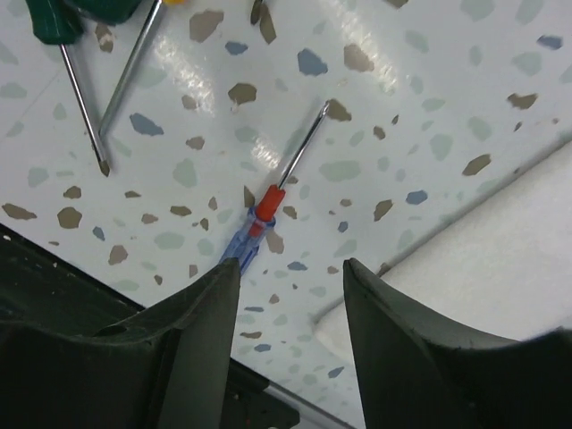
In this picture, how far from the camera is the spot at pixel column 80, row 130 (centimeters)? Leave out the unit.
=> 20.5
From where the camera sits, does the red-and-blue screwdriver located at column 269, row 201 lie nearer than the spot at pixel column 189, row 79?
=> Nope.
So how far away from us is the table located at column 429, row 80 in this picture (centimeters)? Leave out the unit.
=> 20.9
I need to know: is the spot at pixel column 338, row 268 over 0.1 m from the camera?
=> Yep.
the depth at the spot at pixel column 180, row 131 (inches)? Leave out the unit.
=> 8.3
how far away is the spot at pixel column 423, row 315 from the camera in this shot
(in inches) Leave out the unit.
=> 3.3
